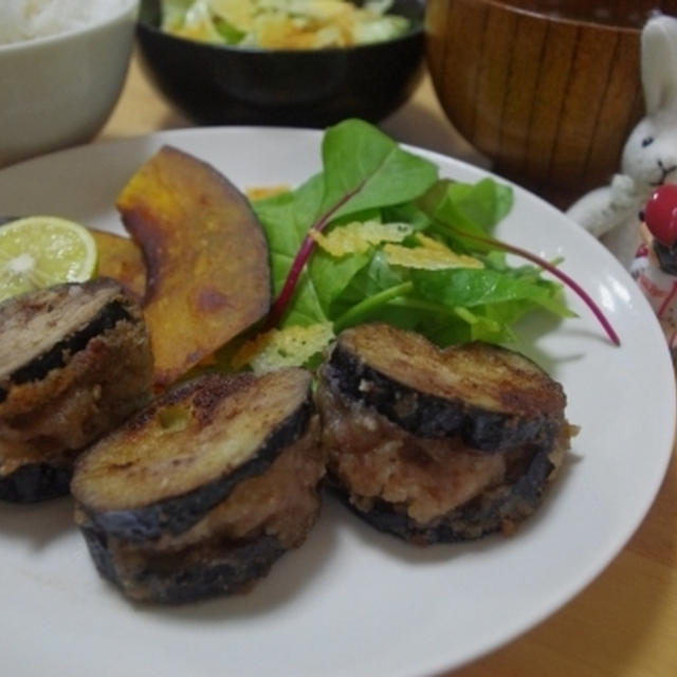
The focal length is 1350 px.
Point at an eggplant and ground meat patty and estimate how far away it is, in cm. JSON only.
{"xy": [439, 434], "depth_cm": 31.7}
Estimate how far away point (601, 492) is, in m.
0.333
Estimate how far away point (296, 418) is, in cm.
31.3
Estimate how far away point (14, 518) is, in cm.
33.2
